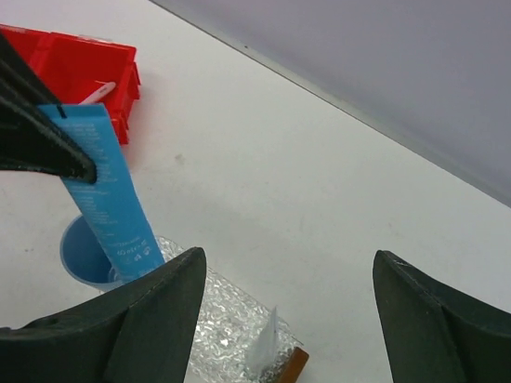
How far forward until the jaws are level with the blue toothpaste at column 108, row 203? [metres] 0.049 metres
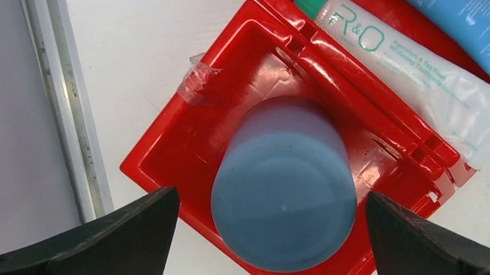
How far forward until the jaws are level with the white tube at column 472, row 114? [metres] 0.074 metres
